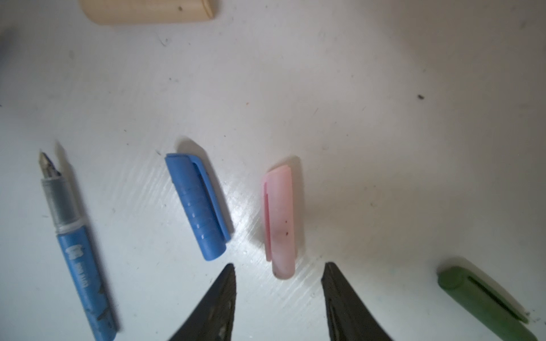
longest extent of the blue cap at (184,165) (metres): 0.055
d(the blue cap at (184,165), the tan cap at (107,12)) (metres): 0.071
